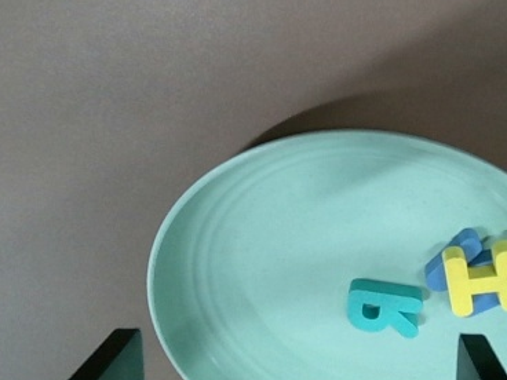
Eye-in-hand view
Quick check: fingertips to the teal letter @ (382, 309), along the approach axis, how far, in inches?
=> That'd be 3.1 in.
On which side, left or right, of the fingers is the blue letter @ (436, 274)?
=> Hmm, right.
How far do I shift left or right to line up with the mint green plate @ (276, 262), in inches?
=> About 0.7 in to the left, I think.
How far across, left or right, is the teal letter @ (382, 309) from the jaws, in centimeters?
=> Probably 3.2 cm to the right.
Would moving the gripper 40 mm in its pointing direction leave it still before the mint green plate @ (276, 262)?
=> yes
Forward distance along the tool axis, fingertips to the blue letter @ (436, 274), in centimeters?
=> I'd say 6.7 cm.
